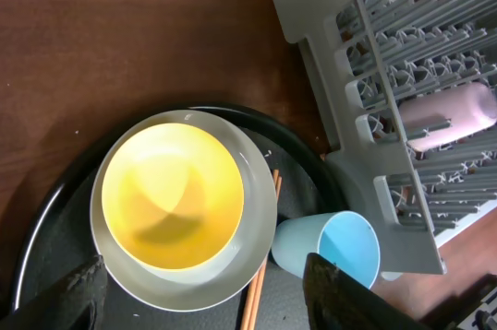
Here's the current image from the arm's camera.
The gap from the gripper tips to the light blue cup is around 26 centimetres.
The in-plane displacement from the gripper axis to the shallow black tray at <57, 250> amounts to 12 centimetres left and 10 centimetres down.
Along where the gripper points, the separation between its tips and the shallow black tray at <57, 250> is 12 centimetres.
